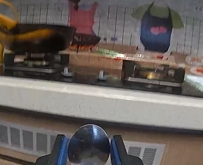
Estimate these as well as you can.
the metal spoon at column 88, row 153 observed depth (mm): 121
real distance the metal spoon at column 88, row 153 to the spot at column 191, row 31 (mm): 960
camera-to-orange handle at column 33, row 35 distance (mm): 565
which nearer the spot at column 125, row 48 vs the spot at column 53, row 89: spot at column 53, row 89
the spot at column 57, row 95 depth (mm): 393
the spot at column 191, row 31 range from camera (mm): 896
